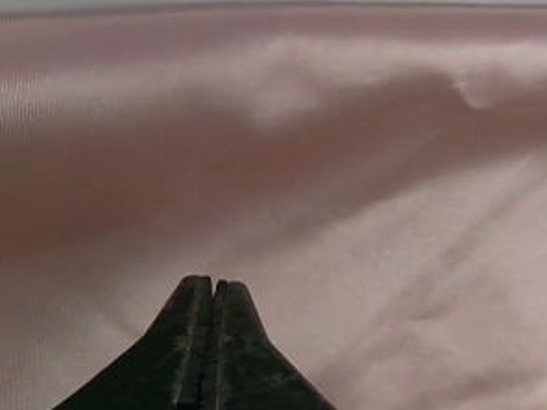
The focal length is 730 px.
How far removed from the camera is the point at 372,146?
188mm

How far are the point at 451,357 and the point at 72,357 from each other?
117mm

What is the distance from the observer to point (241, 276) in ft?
0.63

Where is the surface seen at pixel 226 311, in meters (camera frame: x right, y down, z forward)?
(-0.008, 0.017, 0.118)

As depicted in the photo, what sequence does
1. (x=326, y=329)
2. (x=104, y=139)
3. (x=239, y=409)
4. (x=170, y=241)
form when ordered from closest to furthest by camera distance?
(x=239, y=409) < (x=104, y=139) < (x=170, y=241) < (x=326, y=329)

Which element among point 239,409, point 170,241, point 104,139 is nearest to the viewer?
point 239,409

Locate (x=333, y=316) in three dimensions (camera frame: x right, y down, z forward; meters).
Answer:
(0.017, 0.032, 0.205)

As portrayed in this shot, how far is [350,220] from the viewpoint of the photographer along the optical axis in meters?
0.20

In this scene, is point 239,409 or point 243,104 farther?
point 243,104

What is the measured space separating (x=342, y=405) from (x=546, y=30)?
12.1cm

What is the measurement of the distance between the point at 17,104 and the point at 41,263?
41 mm

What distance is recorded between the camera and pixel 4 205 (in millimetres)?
160

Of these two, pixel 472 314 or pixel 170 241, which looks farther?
pixel 472 314

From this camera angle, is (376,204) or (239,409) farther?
(376,204)

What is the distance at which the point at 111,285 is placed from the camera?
0.592 feet

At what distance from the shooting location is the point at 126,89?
0.16 m

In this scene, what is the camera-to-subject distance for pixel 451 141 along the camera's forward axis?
0.20 metres

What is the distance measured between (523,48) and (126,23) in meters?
0.10

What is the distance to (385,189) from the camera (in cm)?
19.7

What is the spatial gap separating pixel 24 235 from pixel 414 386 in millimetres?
130

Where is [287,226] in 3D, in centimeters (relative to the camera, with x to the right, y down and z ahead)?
(0.3, 0.6, 19.2)

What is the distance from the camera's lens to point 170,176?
0.564 ft
